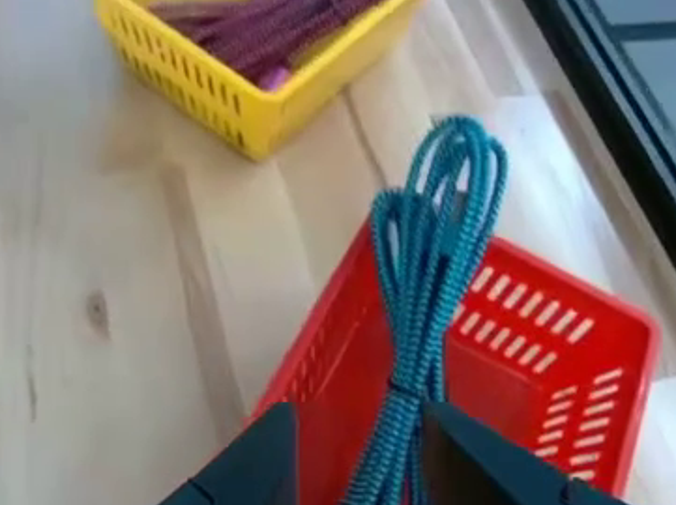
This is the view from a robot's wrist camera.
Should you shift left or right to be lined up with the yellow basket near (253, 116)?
left

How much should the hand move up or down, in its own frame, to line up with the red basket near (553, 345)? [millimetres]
down 35 mm

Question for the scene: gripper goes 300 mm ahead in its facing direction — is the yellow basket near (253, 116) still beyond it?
no

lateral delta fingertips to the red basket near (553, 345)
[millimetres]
right 85 mm

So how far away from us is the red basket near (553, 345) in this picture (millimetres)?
roughly 244 mm

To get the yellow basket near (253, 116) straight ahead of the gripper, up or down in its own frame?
up

